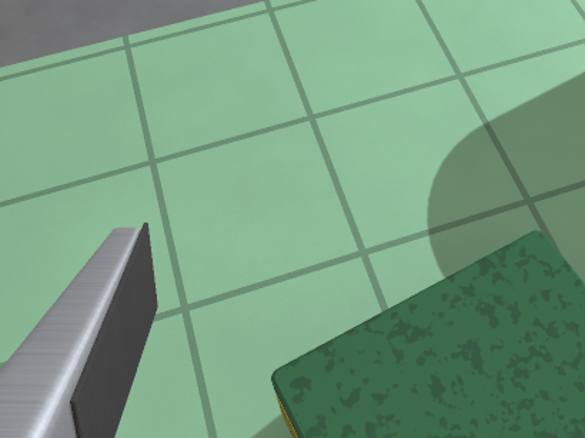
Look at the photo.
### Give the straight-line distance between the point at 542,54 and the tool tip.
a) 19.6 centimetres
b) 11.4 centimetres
a

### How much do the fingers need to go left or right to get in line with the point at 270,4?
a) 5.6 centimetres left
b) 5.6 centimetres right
a

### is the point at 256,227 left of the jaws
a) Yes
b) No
a

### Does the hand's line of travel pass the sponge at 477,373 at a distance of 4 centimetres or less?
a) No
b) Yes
a

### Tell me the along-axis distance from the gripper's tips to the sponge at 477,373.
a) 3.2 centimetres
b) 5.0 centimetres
b

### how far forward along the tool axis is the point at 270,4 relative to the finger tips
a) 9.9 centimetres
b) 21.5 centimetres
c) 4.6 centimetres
b

